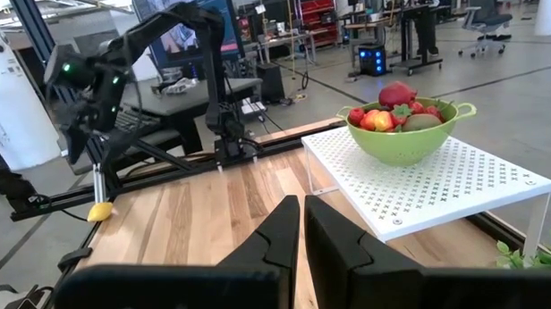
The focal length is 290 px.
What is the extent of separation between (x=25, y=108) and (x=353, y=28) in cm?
453.7

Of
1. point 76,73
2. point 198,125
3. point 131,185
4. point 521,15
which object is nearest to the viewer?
point 76,73

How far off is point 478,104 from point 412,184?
317.6 cm

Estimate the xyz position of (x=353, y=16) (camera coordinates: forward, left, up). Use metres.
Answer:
(4.706, -1.262, 2.224)

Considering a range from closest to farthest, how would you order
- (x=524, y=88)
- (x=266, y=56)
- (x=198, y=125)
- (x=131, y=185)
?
(x=131, y=185), (x=198, y=125), (x=524, y=88), (x=266, y=56)

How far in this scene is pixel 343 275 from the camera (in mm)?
64

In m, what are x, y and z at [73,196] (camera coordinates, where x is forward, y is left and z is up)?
(0.848, 0.590, -0.125)

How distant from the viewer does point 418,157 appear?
0.396 meters

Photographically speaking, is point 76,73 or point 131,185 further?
point 131,185

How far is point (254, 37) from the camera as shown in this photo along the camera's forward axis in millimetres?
4452

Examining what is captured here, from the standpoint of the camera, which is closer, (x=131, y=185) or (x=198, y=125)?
(x=131, y=185)

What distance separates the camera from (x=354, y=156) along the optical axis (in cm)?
48.6

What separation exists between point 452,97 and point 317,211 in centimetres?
368.9

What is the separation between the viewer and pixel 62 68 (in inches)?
20.56

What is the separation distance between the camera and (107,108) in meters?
0.583

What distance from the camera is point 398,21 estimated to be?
4379 millimetres

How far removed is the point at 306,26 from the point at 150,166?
4.718m

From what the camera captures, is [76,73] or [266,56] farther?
[266,56]

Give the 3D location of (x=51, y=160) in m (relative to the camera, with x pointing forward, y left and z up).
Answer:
(3.588, 2.771, -0.073)

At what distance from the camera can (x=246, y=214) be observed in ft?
2.076

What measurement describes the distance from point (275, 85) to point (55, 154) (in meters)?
2.922

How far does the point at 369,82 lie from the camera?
419.2 cm

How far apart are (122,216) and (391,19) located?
4.693 metres
